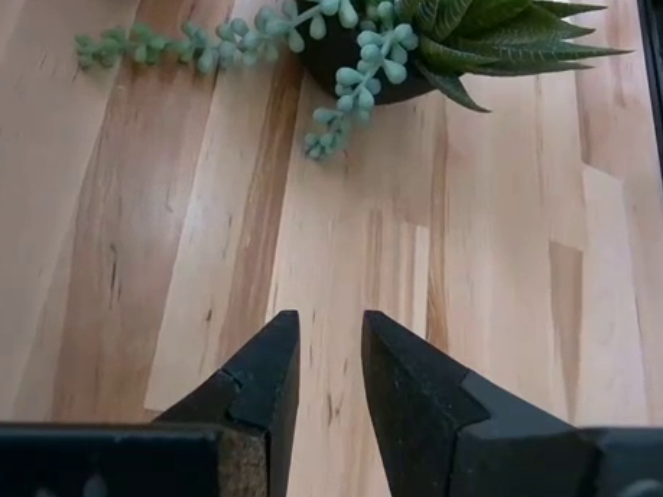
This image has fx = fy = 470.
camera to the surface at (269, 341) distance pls 8.5 cm
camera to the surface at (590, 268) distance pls 32.5 cm
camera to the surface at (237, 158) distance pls 22.1 cm
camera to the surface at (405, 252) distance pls 25.5 cm
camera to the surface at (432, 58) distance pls 20.0 cm
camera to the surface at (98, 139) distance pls 19.2 cm
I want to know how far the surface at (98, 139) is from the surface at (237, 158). 6.2 cm
